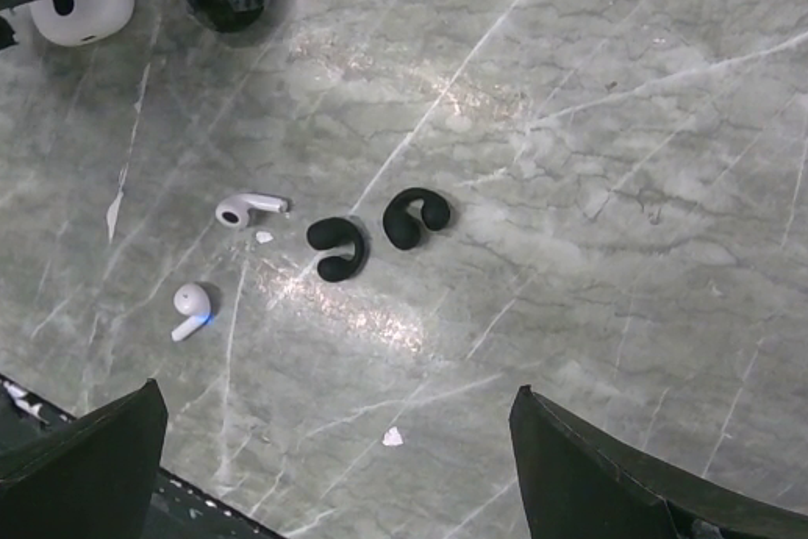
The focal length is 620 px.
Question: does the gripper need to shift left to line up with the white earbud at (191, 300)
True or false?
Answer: True

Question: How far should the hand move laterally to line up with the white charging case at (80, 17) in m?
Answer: left: 0.123

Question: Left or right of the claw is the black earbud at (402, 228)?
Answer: right

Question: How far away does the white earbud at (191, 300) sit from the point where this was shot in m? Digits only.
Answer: 0.286

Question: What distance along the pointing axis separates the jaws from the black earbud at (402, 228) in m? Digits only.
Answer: 0.105

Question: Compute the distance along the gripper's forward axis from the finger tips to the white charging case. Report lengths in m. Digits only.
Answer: 0.204

